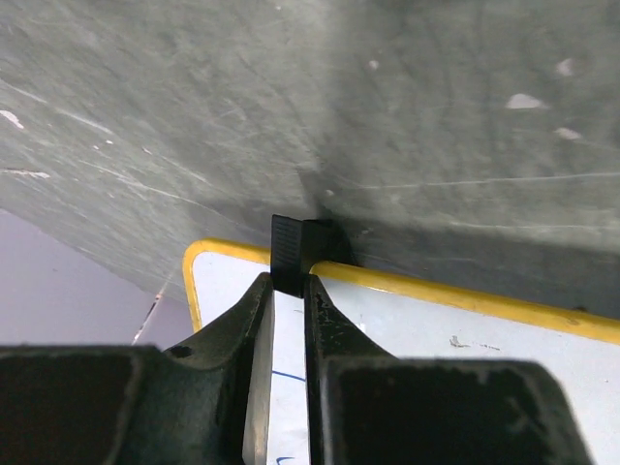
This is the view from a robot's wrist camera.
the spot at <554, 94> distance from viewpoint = 7.6 cm
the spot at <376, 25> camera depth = 7.7 cm
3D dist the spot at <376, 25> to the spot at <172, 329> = 55.2 cm
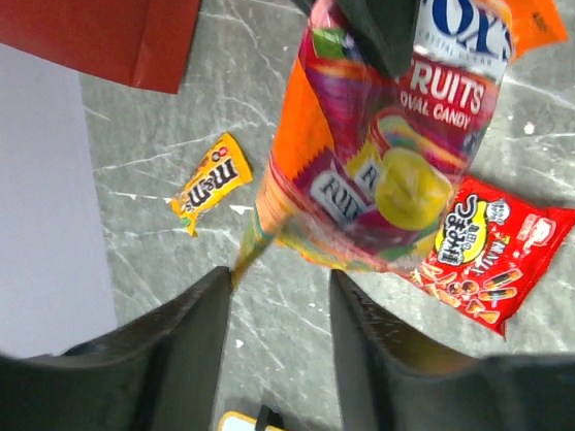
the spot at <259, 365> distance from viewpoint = 50.2 cm
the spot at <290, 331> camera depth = 46.1 cm
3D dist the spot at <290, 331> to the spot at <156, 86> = 30.6 cm
